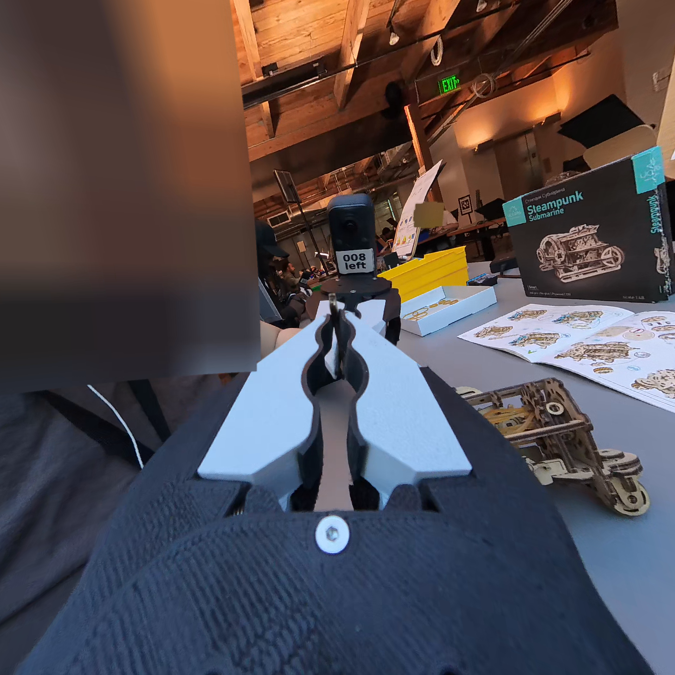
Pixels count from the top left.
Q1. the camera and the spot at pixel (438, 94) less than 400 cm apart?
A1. No.

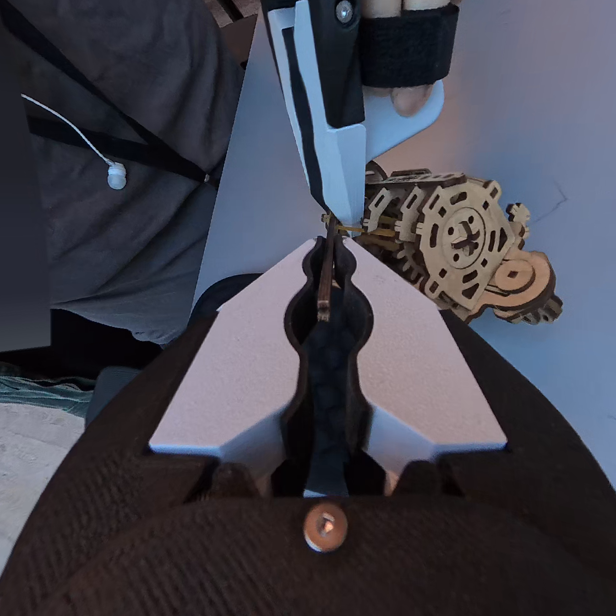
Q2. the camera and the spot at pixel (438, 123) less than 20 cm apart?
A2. No.

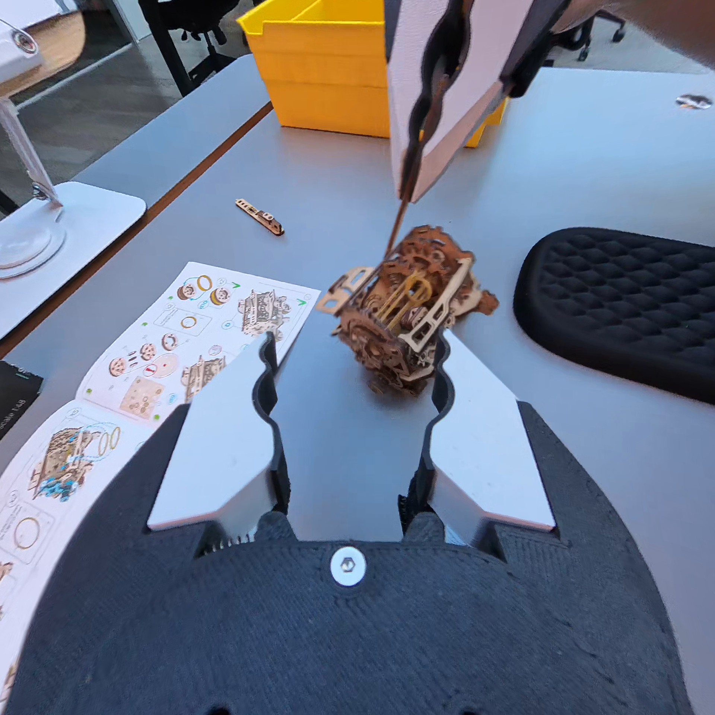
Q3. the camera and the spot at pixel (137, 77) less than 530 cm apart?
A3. Yes.

